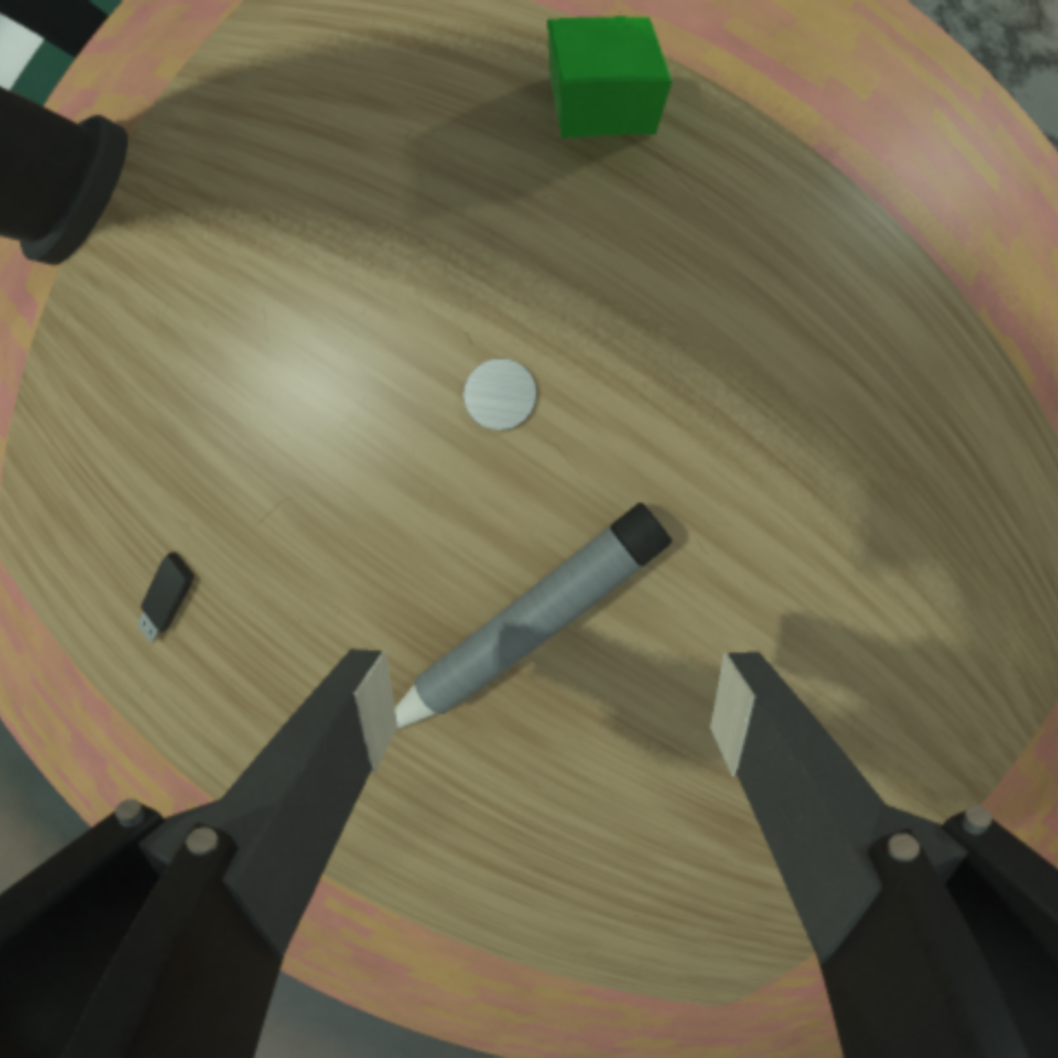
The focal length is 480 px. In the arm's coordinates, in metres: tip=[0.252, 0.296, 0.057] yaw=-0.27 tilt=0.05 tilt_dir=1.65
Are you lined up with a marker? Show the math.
Marker: pixel (536, 613)
Going straight down, the gripper lands at: (557, 625)
Gap right in the picture ≈ -0.006 m
Gap up in the picture ≈ 0.004 m
Picture right, in the arm's axes = (cos(yaw), sin(yaw)) = (cos(-0.27), sin(-0.27)) = (0.964, -0.267)
Picture up, in the arm's axes = (-sin(yaw), cos(yaw)) = (0.267, 0.964)
Move = gap right × picture right + gap up × picture up = -0.006 × (0.964, -0.267) + 0.004 × (0.267, 0.964) = (-0.005, 0.005) m
Goal = tip + move = (0.252, 0.296) + (-0.005, 0.005) = (0.247, 0.301) m
Distance to move = √((-0.005)² + 0.005²) = 0.007 m
Lined up (within 0.02 m)? 0.007 < 0.02, so yes
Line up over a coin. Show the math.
Coin: pixel (499, 393)
Going straight down, the gripper lands at: (557, 625)
Gap right in the picture ≈ -0.019 m
Gap up in the picture ≈ 0.072 m
Picture right, in the arm's axes = (cos(yaw), sin(yaw)) = (cos(-0.27), sin(-0.27)) = (0.964, -0.267)
Picture up, in the arm's axes = (-sin(yaw), cos(yaw)) = (0.267, 0.964)
Move = gap right × picture right + gap up × picture up = -0.019 × (0.964, -0.267) + 0.072 × (0.267, 0.964) = (0.001, 0.074) m
Goal = tip + move = (0.252, 0.296) + (0.001, 0.074) = (0.253, 0.370) m
Distance to move = √(0.001² + 0.074²) = 0.074 m
Lined up already (within 0.02 m)? 0.074 ≥ 0.02, so no
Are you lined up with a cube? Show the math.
Cube: pixel (607, 76)
Going straight down, the gripper lands at: (557, 625)
Gap right in the picture ≈ 0.014 m
Gap up in the picture ≈ 0.170 m
Picture right, in the arm's axes = (cos(yaw), sin(yaw)) = (cos(-0.27), sin(-0.27)) = (0.964, -0.267)
Picture up, in the arm's axes = (-sin(yaw), cos(yaw)) = (0.267, 0.964)
Move = gap right × picture right + gap up × picture up = 0.014 × (0.964, -0.267) + 0.170 × (0.267, 0.964) = (0.059, 0.160) m
Goal = tip + move = (0.252, 0.296) + (0.059, 0.160) = (0.311, 0.456) m
Distance to move = √(0.059² + 0.160²) = 0.171 m
Lined up (within 0.02 m)? 0.171 ≥ 0.02, so no
